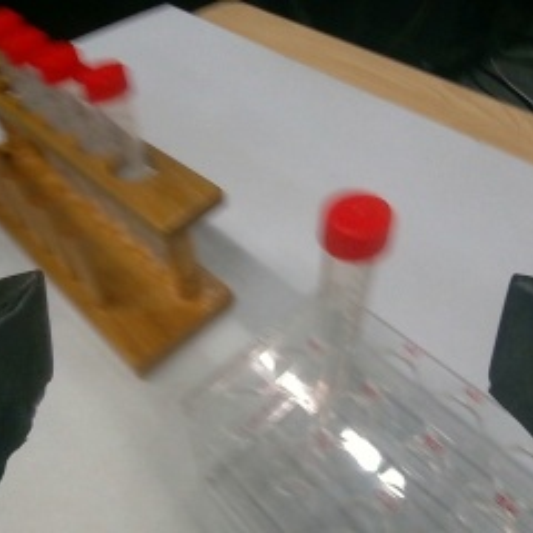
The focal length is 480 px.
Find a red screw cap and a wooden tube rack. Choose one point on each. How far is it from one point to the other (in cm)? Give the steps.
Red screw cap: at (56, 61), depth ≈ 20.8 cm
Wooden tube rack: at (98, 227), depth ≈ 30.6 cm
Gap in the image plane ≈ 6.5 cm
Depth gap = 30.6 − 20.8 = 9.8 cm
Total distance = √(gap in the image plane² + depth gap²) = √(6.5² + 9.8²) = 11.8 cm
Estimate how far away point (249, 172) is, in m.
0.36
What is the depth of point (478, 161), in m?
0.35
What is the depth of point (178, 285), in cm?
25.9
